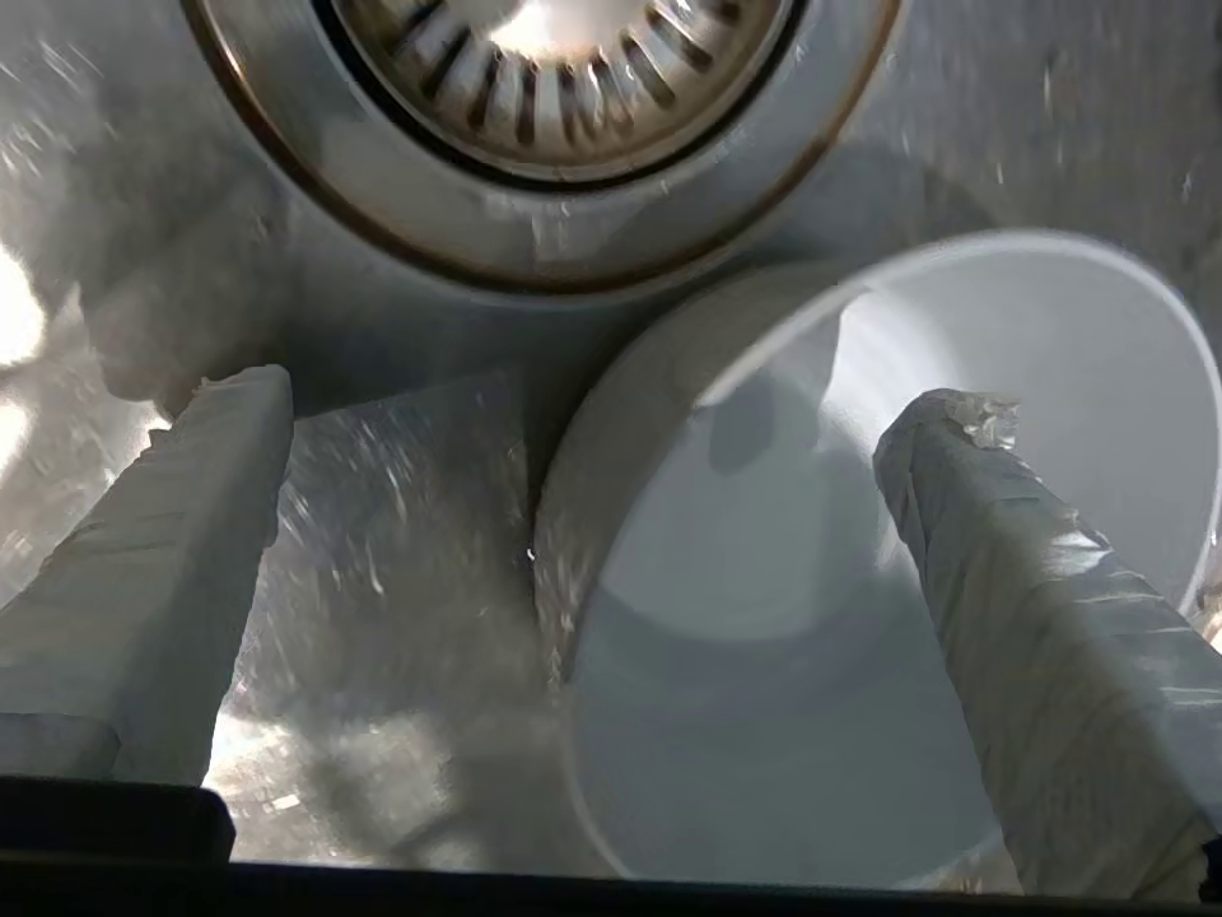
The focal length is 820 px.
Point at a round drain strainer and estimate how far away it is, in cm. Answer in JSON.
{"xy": [565, 91], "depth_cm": 13.0}
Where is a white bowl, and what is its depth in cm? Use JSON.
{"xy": [774, 759], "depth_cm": 16.6}
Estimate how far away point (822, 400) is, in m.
0.165
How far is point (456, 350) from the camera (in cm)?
13.9
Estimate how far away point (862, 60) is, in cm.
14.3
